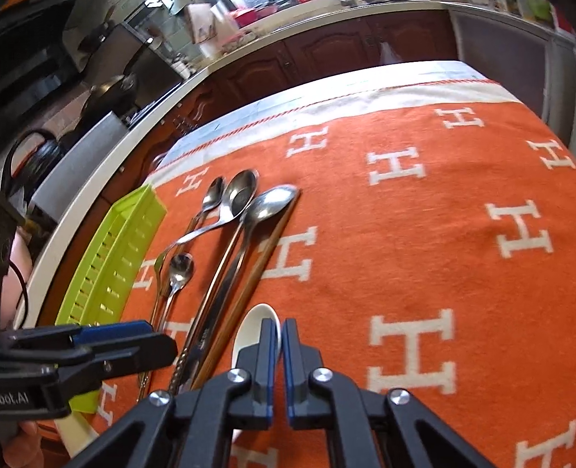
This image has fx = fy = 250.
[request] Ranking pixel 261,64 and pixel 323,252 by distance from the camera, which comes out farther?
[reply] pixel 261,64
[request] Is pixel 255,200 more distant from the camera than 10 cm? Answer yes or no.
[reply] yes
[request] Give me the depth of pixel 375,271. (Unit: centimeters) Leave out the unit.
[reply] 14.3
